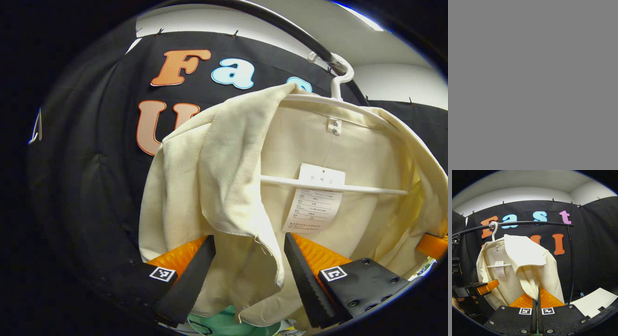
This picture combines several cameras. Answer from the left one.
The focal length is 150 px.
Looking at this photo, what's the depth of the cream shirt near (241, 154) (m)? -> 0.119
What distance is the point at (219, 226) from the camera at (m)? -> 0.117
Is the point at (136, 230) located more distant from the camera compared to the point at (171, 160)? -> Yes
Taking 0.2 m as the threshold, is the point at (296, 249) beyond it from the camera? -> No
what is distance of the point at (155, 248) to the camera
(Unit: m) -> 0.161
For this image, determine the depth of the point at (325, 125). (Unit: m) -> 0.130
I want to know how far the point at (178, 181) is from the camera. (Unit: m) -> 0.140
